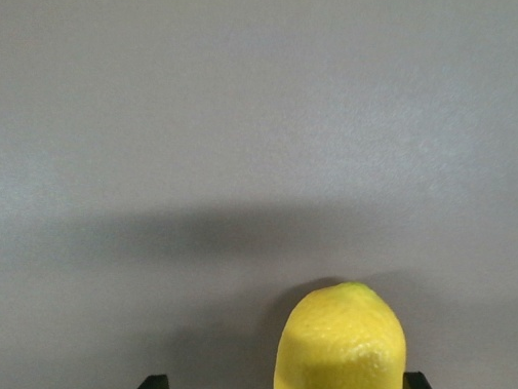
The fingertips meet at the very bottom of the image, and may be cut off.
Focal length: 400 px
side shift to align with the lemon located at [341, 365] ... right: 2.3 cm
